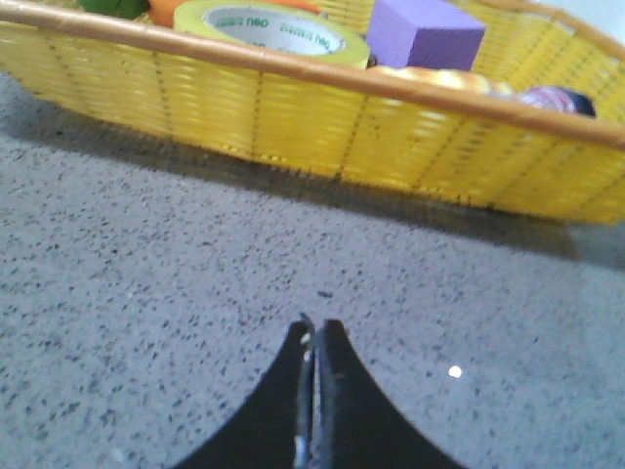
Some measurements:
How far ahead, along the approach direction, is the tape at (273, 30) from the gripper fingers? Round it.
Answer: Approximately 24 centimetres.
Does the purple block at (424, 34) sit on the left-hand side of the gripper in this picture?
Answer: no
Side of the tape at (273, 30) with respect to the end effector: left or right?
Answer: I'm going with left.
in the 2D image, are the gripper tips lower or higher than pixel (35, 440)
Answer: The gripper tips are higher in the 2D image.
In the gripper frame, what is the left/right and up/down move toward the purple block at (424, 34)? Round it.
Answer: Move the gripper 8 centimetres right and 8 centimetres up.
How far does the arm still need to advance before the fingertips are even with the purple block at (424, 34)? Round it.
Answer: The purple block at (424, 34): 26 centimetres.
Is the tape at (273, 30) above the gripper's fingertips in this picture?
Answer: Yes.
